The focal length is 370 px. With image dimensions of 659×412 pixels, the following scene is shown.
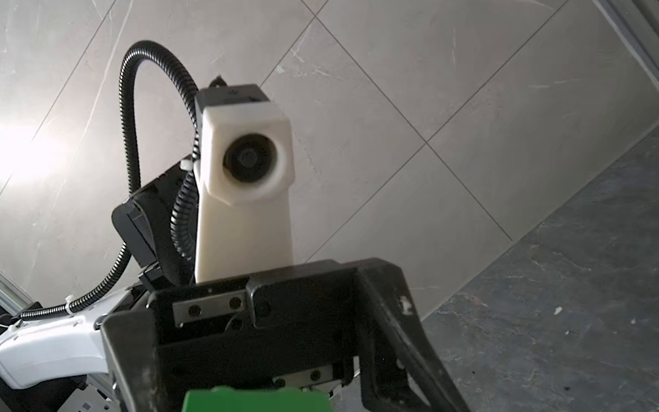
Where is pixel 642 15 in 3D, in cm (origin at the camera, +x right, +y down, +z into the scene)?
(39.4, -22.3, 60.2)

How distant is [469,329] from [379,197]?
0.783ft

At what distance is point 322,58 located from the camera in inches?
24.23

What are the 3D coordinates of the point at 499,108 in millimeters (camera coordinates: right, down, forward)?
(250, -134, 651)

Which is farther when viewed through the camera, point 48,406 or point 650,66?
point 650,66

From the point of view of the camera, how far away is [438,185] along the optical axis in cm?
66.8

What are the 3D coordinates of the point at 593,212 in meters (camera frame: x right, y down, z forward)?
(0.323, 0.013, 0.542)

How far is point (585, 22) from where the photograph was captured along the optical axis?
63.4cm

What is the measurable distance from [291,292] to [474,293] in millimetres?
483

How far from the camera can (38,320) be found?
299 mm

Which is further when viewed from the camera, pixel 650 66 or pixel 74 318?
pixel 650 66

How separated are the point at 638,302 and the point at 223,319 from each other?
1.364ft

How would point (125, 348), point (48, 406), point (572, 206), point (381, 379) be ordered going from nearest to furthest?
point (125, 348) → point (381, 379) → point (48, 406) → point (572, 206)

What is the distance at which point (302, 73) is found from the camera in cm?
61.6

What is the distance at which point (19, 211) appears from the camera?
60.9 centimetres

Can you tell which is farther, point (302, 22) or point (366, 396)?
point (302, 22)

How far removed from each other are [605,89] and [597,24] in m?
0.085

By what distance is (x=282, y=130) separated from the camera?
14.5 cm

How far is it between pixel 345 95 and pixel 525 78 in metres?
0.264

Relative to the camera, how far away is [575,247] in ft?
1.695

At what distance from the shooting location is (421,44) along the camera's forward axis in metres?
0.624

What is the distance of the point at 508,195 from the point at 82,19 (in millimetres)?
731

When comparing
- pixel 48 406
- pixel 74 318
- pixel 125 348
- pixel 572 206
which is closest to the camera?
pixel 125 348
